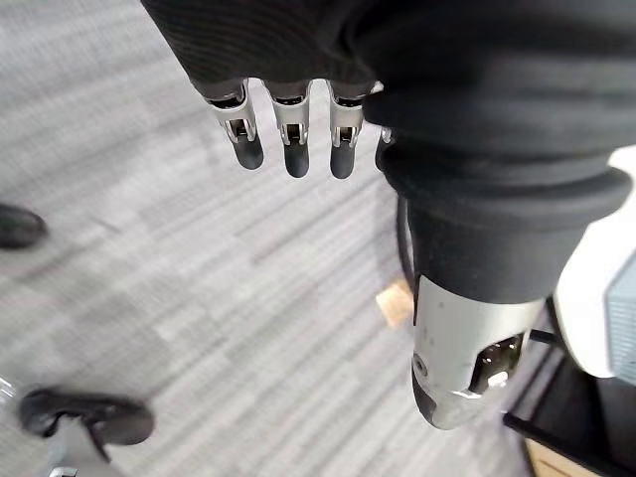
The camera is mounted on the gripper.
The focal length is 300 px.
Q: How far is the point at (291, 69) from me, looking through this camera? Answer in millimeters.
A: About 97 mm from the camera.
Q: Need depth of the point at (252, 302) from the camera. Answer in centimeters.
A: Somewhere near 62.7 cm.
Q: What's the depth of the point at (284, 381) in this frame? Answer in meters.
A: Around 0.670 m.
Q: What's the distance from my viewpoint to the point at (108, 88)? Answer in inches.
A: The point at (108, 88) sits about 19.8 in away.
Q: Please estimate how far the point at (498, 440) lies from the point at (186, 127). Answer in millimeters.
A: I'd say 1513 mm.
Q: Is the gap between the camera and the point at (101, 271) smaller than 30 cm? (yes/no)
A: No
